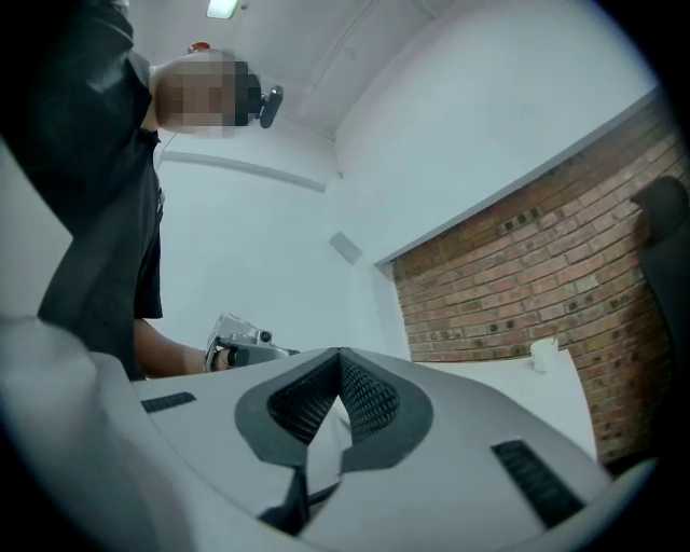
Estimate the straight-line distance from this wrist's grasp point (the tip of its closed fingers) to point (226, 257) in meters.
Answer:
0.787

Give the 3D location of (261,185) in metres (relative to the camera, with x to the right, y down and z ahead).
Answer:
(-0.532, -0.555, 0.899)

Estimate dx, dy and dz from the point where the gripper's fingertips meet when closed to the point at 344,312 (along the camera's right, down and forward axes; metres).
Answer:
(0.004, 0.155, 0.743)

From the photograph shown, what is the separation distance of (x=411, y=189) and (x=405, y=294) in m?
0.633

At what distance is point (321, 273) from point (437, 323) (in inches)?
27.40

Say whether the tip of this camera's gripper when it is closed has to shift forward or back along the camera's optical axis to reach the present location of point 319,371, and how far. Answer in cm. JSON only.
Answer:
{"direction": "back", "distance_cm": 2.4}

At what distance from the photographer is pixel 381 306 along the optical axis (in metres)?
0.951

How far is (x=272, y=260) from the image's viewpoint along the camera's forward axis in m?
0.763

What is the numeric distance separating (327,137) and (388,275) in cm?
170.0

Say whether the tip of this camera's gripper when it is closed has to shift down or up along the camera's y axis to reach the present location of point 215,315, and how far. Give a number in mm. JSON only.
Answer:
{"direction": "down", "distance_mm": 122}

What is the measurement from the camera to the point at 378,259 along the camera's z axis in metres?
0.993

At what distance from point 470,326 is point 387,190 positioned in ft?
2.961

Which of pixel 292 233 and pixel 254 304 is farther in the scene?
pixel 292 233

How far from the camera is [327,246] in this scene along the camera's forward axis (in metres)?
0.967

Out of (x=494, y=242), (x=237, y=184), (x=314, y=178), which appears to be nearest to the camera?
(x=494, y=242)

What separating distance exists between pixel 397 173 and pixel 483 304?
87.0cm

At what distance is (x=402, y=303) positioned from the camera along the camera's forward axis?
39.81 inches

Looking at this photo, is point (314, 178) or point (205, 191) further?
point (314, 178)

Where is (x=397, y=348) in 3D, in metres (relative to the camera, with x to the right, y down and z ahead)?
(0.311, 0.452, 0.895)

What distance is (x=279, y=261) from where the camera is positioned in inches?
30.69

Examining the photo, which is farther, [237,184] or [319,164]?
[319,164]

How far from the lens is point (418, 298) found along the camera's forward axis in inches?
36.16

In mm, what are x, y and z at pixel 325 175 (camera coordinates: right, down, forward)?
(-165, -807, 1219)

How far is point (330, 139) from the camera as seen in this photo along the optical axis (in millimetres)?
1543

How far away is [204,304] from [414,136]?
4.610 ft

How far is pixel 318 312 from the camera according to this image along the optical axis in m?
0.775

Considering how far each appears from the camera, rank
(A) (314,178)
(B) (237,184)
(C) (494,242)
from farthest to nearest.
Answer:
1. (A) (314,178)
2. (B) (237,184)
3. (C) (494,242)
